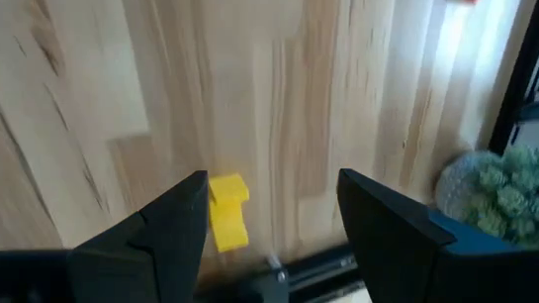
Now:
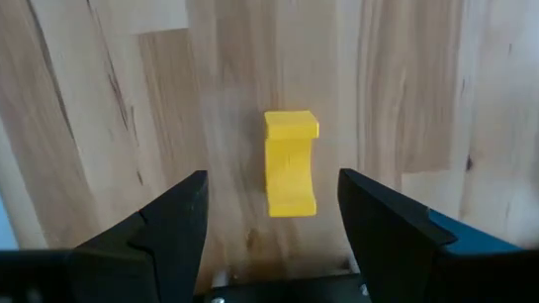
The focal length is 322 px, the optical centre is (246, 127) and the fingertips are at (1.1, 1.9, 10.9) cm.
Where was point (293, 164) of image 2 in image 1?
[230, 214]
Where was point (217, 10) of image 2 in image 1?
[170, 117]
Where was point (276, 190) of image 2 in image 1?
[219, 230]
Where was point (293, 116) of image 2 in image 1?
[228, 182]
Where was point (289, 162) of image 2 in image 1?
[227, 213]
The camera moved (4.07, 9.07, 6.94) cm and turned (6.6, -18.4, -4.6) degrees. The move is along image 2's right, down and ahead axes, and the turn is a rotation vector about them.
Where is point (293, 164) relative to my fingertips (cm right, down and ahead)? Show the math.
Same point in image 1: (230, 214)
Lens distortion: small
Corrected for the turn = (230, 214) rotated by (-6.6, 18.4, 4.6) degrees = (328, 262)
Shift in y = 262 - 164 = 98 px
Pixels from centre = 262 - 127 = 135 px
Depth = (focal length × move down - pixels from centre × move ahead) / shift = (322 × 9.07 - 135 × 6.94) / 98 = (2920.54 - 936.9) / 98 = 1983.64 / 98 = 20.2 cm
Right of the camera = (x - centre x) × depth / focal length = (293 - 246) × 20.2 / 322 = 2.9 cm
Down from the camera = (y - centre y) × depth / focal length = (164 - 127) × 20.2 / 322 = 2.3 cm
Offset = (right, down, depth) - fingertips = (2.9, 2.3, 20.2) - (1.1, 1.9, 10.9) = (1.8, 0.4, 9.3) cm
Between the fingers? no
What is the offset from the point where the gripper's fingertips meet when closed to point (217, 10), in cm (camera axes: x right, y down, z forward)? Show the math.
Same point in image 1: (170, 117)
Lens distortion: small
Corrected for the turn = (170, 117) rotated by (-6.6, 18.4, 4.6) degrees = (274, 152)
Shift in y = 152 - 10 = 142 px
Pixels from centre = 152 - 127 = 25 px
Depth = (focal length × move down - pixels from centre × move ahead) / shift = (322 × 9.07 - 25 × 6.94) / 142 = (2920.54 - 173.5) / 142 = 2747.04 / 142 = 19.3 cm
Right of the camera = (x - centre x) × depth / focal length = (217 - 246) × 19.3 / 322 = -1.7 cm
Down from the camera = (y - centre y) × depth / focal length = (10 - 127) × 19.3 / 322 = -7.0 cm
Offset = (right, down, depth) - fingertips = (-1.7, -7.0, 19.3) - (1.1, 1.9, 10.9) = (-2.8, -8.9, 8.4) cm
Between the fingers? no
